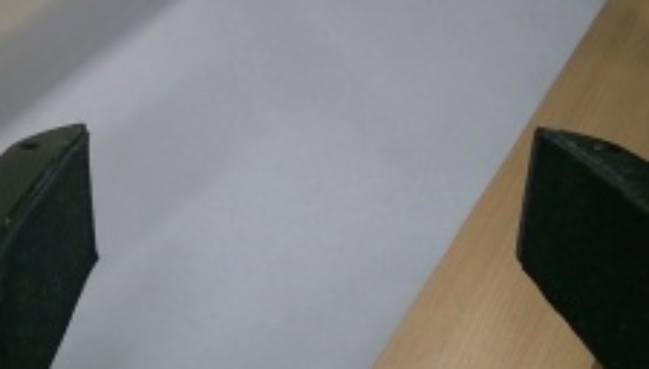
Checking point [457, 364] against point [15, 30], the one with less depth is point [15, 30].
distance from point [240, 162] to point [30, 335] is roughly 117 millimeters
The estimated distance from point [162, 315] to point [15, 30] is 91 millimeters.
The distance separating point [457, 364] and point [145, 171] is roughly 115 millimeters.
Depth comparison of point [30, 335] and point [240, 162]: the farther is point [240, 162].
Relative to the camera, point [162, 315] sits at a depth of 162 millimeters.
The picture puts point [419, 177] at a depth of 220 millimeters.
In camera coordinates, point [145, 171] has a depth of 173 millimeters.
